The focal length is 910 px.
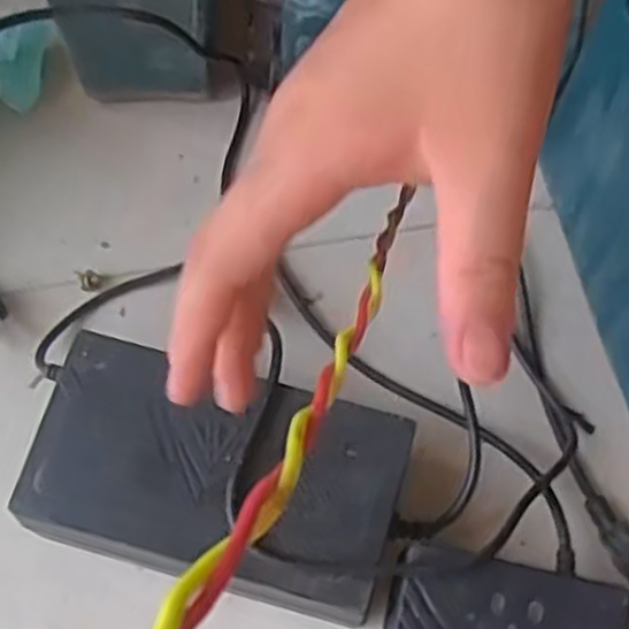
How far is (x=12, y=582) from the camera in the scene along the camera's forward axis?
0.423 m

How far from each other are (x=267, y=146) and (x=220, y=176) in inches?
11.24

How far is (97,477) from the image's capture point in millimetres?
393

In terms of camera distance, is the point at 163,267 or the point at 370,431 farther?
the point at 163,267

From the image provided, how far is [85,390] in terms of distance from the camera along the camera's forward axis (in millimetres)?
409

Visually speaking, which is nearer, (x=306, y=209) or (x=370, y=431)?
(x=306, y=209)

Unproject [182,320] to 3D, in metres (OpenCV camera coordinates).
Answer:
(-0.037, 0.002, 0.254)

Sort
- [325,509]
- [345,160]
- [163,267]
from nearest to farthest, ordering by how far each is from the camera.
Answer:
1. [345,160]
2. [325,509]
3. [163,267]

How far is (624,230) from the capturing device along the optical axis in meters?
0.435

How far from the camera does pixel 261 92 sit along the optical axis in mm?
537

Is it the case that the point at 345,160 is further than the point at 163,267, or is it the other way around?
the point at 163,267

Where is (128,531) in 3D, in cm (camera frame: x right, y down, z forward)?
(-8.1, 9.4, 38.2)

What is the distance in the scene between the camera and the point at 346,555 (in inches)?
14.82

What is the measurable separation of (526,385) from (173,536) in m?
0.200

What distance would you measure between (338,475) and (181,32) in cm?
23.1

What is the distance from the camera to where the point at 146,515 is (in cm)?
38.5

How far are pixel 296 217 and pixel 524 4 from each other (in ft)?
0.241

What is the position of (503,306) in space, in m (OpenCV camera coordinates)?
(0.046, -0.001, 0.225)

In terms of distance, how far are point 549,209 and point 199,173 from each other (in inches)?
7.75

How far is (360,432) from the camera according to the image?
404 mm

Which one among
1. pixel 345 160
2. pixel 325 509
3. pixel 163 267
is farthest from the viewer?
pixel 163 267

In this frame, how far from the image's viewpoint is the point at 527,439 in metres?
0.462

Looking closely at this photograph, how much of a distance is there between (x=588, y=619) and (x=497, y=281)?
0.210m
